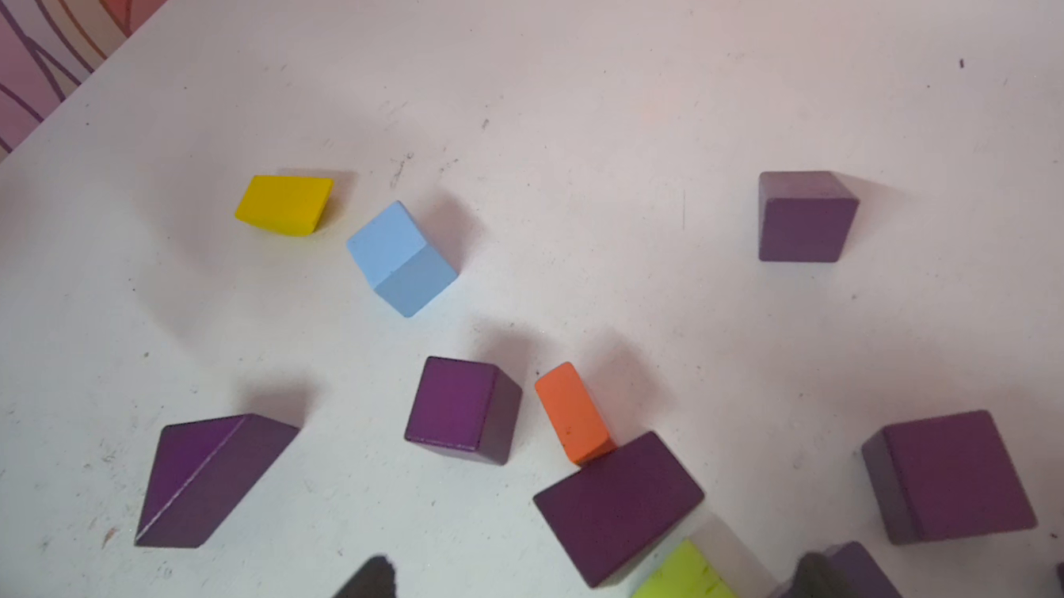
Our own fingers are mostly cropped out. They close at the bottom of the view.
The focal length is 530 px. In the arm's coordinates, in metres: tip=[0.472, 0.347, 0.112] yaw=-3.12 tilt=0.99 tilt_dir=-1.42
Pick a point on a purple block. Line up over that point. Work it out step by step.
Purple block: pixel (618, 508)
Going straight down, the gripper lands at: (646, 597)
Offset right in the image ≈ -0.007 m
Offset up in the image ≈ 0.022 m
Image right, in the arm's axes = (cos(yaw), sin(yaw)) = (cos(-3.12), sin(-3.12)) = (-1.000, -0.022)
Image up, in the arm's axes = (-sin(yaw), cos(yaw)) = (0.022, -1.000)
Move = offset right × image right + offset up × image up = -0.007 × (-1.000, -0.022) + 0.022 × (0.022, -1.000) = (0.007, -0.022) m
Goal = tip + move = (0.472, 0.347) + (0.007, -0.022) = (0.479, 0.325) m
Length of the move = √(0.007² + (-0.022)²) = 0.023 m
Already lined up (within 0.02 m)? 0.023 ≥ 0.02, so no
